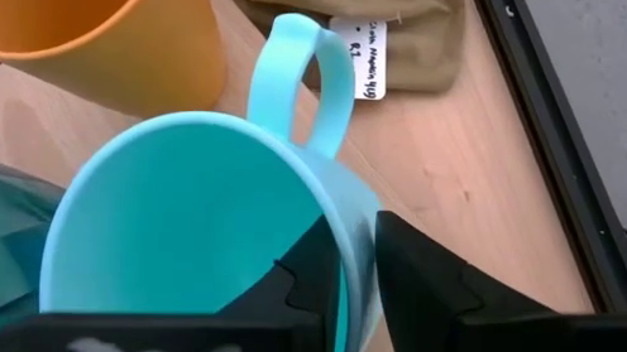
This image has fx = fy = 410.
What lateral offset separates the blue mug located at (207,220) from the gripper's fingertips? Reply in plain English. Answer: 5.1 cm to the left, more or less.
After going 7 cm forward, am I still short of the blue mug located at (207,220)? Reply YES or NO. Answer: NO
